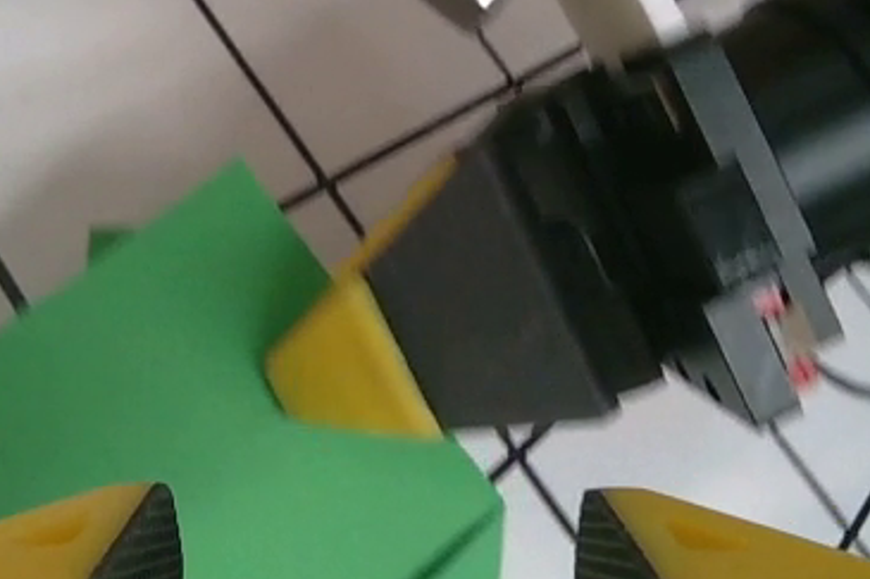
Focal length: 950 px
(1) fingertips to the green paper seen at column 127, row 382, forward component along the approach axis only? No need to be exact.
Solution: Around 3in.
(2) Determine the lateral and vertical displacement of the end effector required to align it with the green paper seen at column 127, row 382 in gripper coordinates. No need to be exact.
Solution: Left by 2in, down by 2in.
